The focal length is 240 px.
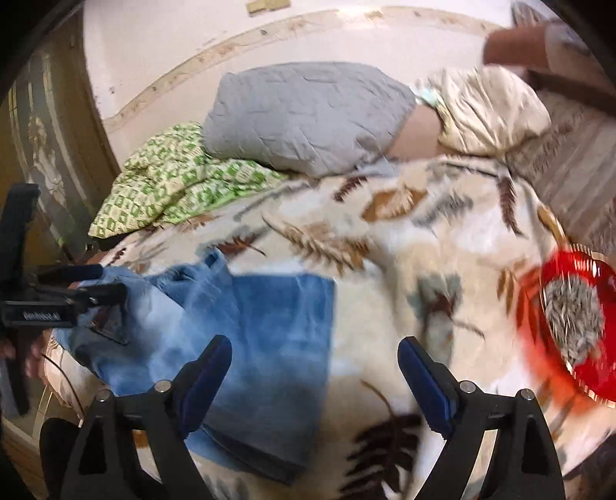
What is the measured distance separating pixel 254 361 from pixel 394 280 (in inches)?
5.66

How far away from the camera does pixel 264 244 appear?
364 millimetres

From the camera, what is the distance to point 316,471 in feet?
0.420

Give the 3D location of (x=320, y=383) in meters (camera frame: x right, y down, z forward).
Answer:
(0.007, 0.089, 0.174)

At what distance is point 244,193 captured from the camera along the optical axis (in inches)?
21.74

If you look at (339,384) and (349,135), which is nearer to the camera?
(339,384)

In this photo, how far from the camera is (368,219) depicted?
0.353 metres

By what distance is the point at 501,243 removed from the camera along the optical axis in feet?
0.823

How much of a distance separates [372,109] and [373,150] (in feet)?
0.350

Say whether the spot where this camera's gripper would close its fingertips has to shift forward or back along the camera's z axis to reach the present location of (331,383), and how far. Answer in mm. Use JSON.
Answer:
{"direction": "forward", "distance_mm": 50}

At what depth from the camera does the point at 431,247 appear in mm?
198

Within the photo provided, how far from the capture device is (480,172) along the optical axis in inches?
16.09

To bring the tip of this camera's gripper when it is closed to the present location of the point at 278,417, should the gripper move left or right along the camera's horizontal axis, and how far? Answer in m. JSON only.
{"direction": "left", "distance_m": 0.025}

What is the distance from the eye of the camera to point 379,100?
44.6 centimetres

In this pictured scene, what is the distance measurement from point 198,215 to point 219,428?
1.649ft

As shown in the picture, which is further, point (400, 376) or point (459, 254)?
point (459, 254)

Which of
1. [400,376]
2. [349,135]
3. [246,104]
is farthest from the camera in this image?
[246,104]

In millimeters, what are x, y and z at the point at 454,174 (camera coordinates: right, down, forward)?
(313, -211, 418)

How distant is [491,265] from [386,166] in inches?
14.31

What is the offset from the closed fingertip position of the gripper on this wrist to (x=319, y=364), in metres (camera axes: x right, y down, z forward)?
(0.006, 0.040, 0.054)

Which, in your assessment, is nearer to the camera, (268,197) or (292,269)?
(292,269)

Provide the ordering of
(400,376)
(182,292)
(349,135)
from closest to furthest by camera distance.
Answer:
(400,376) → (182,292) → (349,135)

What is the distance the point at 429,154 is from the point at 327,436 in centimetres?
66.1

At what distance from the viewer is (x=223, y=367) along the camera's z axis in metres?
0.097

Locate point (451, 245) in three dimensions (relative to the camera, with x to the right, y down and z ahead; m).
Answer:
(0.185, -0.033, 0.272)

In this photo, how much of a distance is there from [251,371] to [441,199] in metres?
0.381

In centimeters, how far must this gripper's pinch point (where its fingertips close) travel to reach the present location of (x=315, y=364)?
6.6
